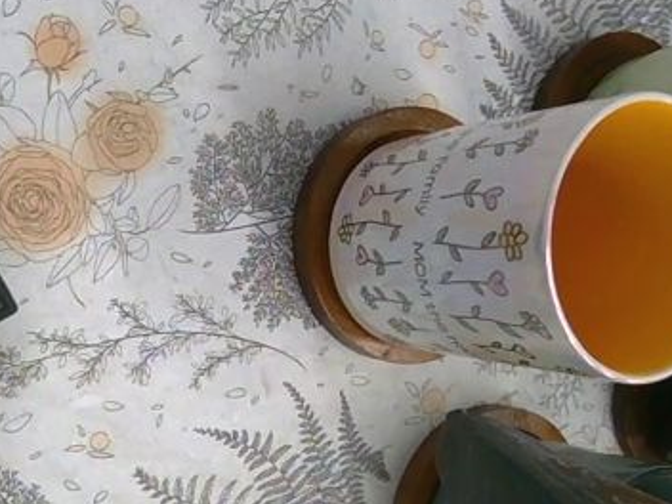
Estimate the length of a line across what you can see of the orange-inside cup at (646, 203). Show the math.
True size: about 8.4 cm
Edge pixels: (646, 102), (646, 380)
Size in pixels = 380 - 102 = 278 px
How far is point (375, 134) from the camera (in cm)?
33.7
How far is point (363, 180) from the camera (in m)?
0.315
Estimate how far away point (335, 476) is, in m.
0.357
